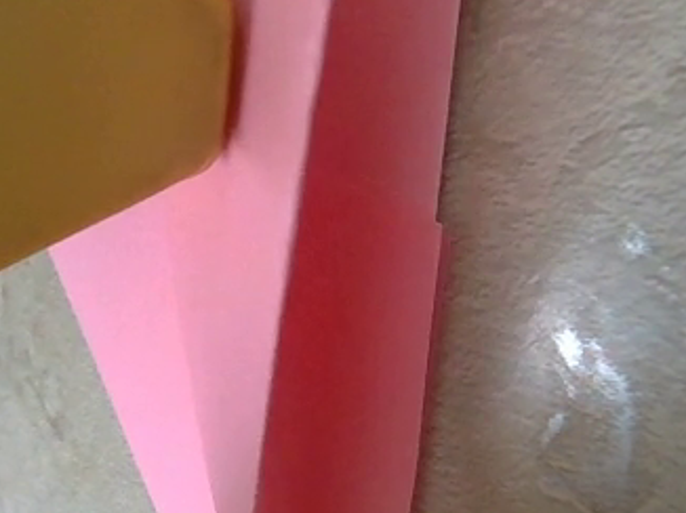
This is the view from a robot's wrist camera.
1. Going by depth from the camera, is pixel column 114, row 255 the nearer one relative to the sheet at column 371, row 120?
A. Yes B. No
B
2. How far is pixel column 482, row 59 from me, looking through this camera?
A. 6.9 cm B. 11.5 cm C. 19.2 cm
A
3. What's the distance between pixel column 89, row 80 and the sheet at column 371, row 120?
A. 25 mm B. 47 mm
A
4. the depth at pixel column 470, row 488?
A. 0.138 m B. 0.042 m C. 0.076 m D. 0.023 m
C
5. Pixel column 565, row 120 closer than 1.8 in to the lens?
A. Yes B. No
B
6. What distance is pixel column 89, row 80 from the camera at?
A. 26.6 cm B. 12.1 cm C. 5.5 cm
C
